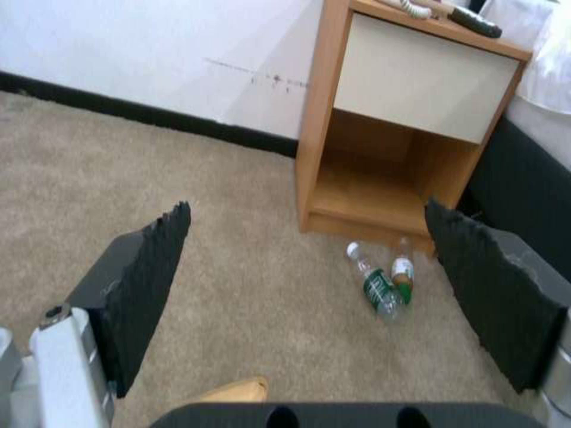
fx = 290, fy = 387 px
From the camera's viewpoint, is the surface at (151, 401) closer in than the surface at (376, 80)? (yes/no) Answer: yes
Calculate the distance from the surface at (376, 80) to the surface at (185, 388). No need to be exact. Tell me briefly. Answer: It's about 573 mm.
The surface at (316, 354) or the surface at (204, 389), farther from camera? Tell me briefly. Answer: My answer is the surface at (316, 354).
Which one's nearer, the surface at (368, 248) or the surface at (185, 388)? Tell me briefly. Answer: That's the surface at (185, 388).
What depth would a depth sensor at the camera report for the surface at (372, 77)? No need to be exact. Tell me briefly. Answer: Somewhere near 602 mm.
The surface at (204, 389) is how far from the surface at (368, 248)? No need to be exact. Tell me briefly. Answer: Just about 512 mm.
